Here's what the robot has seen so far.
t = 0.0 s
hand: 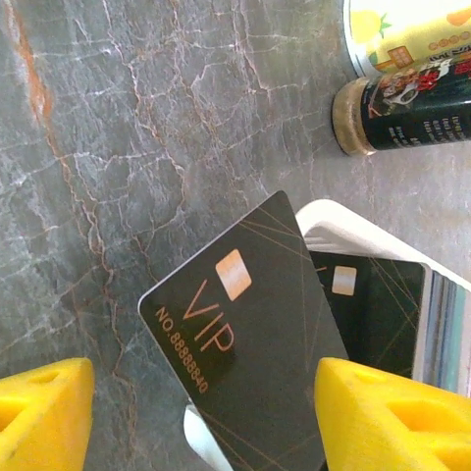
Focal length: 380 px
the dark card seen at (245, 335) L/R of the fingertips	right
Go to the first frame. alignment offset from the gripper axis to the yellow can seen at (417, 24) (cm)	right by 10, then up by 8
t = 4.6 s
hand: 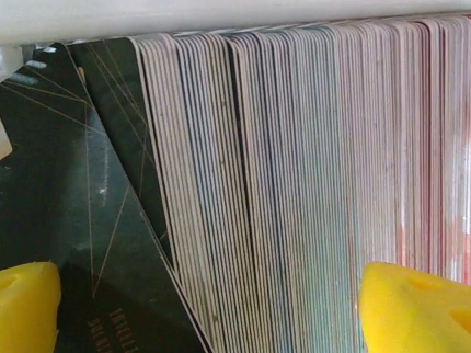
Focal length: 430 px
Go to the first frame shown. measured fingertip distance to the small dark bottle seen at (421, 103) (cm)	15
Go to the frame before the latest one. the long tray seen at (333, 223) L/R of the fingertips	right
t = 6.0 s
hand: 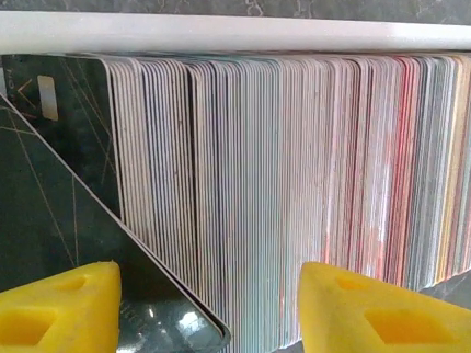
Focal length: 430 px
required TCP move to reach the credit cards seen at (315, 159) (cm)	right by 3, then up by 1, then forward by 3
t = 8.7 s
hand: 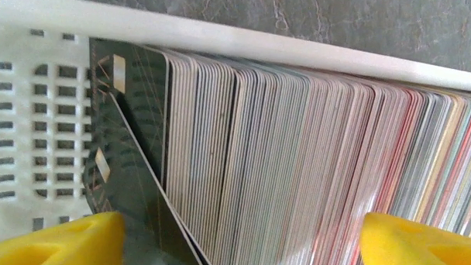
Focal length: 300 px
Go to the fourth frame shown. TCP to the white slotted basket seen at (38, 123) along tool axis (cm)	3
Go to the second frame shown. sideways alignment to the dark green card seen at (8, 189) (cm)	left by 4
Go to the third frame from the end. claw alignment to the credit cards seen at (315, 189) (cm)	right by 2, then up by 2
